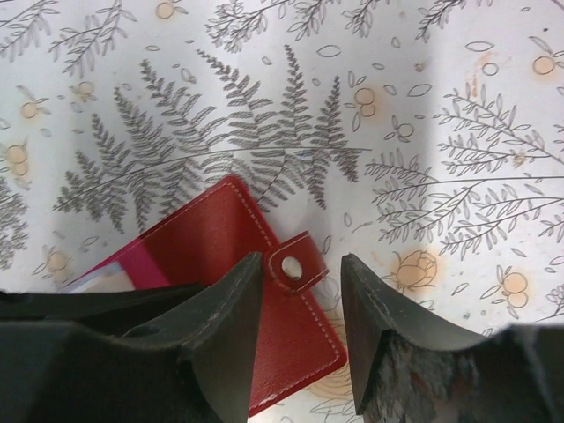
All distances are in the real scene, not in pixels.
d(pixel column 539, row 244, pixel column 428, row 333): 0.127 metres.
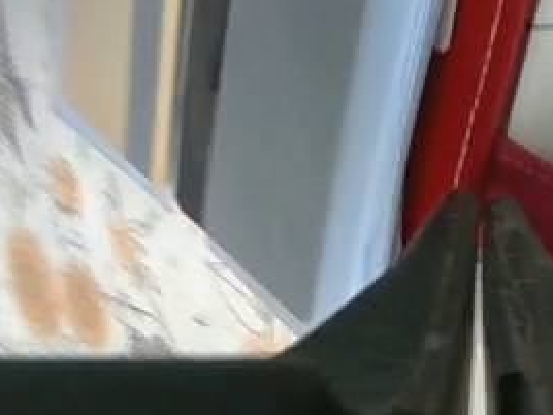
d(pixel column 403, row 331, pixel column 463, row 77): 0.067 metres.
